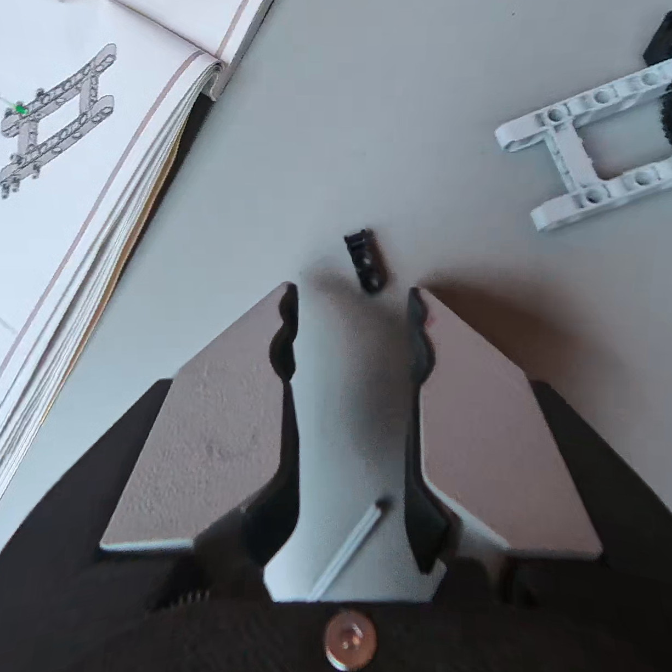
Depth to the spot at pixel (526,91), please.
158 mm from the camera.
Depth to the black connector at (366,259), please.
154 mm from the camera.
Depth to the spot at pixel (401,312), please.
158 mm from the camera.
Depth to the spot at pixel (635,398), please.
149 mm from the camera.
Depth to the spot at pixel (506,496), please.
69 mm from the camera.
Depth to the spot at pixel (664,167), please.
140 mm from the camera.
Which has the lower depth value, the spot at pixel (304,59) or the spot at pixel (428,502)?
The spot at pixel (428,502), it seems.
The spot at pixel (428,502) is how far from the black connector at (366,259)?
My estimate is 100 mm.
